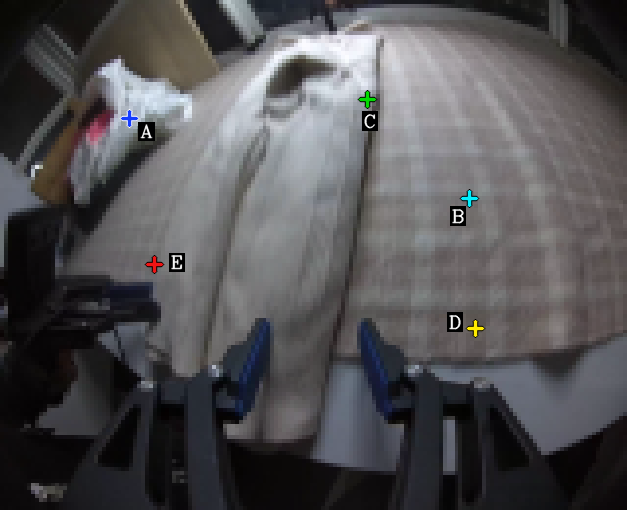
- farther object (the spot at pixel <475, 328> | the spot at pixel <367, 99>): the spot at pixel <367, 99>
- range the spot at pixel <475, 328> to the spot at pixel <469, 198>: 7.5 centimetres
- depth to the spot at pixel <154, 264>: 21.1 centimetres
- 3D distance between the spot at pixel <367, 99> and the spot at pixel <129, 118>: 43.8 centimetres
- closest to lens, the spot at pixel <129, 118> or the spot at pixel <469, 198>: the spot at pixel <469, 198>
